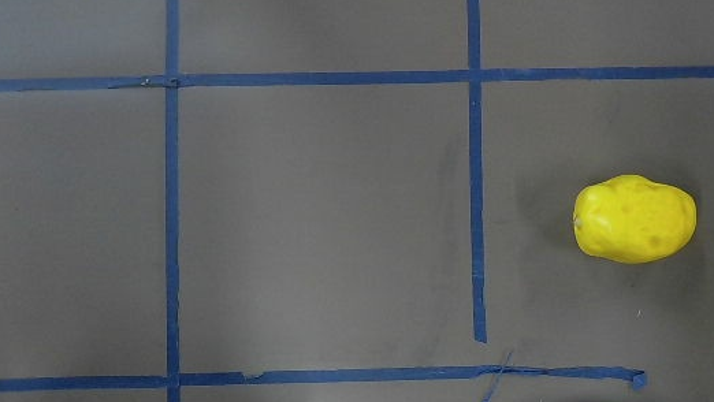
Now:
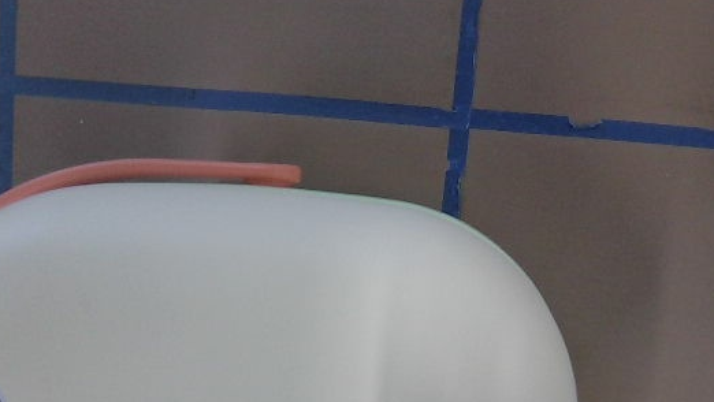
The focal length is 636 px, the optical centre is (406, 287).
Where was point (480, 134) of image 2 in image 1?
[187, 389]
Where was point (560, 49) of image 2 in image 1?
[230, 331]
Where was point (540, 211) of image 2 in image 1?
out of view
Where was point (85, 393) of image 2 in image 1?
out of view
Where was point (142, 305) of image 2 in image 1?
out of view
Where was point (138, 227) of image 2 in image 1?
out of view
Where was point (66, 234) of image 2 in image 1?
out of view
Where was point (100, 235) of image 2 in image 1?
out of view
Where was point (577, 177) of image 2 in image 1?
out of view
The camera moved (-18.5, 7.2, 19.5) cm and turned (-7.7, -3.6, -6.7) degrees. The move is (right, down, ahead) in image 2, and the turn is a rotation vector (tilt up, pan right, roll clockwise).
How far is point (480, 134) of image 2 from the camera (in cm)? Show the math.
Match in image 1: (187, 389)
Lens distortion: small
With the camera's turn undone = (187, 389) rotated by (7.7, 3.6, 6.7) degrees = (228, 279)
Shift in x = 228 - 480 = -252 px
Pixels from centre = 228 - 406 = -178 px
Depth = (focal length × move right - pixels from centre × move ahead) / shift = (636 × (-18.5) - (-178) × 19.5) / (-252) = (-11766 - (-3471)) / (-252) = -8295 / (-252) = 32.9 cm
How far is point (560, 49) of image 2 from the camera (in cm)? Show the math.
Match in image 1: (230, 331)
Lens distortion: small
With the camera's turn undone = (230, 331) rotated by (7.7, 3.6, 6.7) degrees = (273, 227)
Shift in x = 273 - 560 = -287 px
Pixels from centre = 273 - 406 = -133 px
Depth = (focal length × move right - pixels from centre × move ahead) / shift = (636 × (-18.5) - (-133) × 19.5) / (-287) = (-11766 - (-2593.5)) / (-287) = -9172.5 / (-287) = 32.0 cm
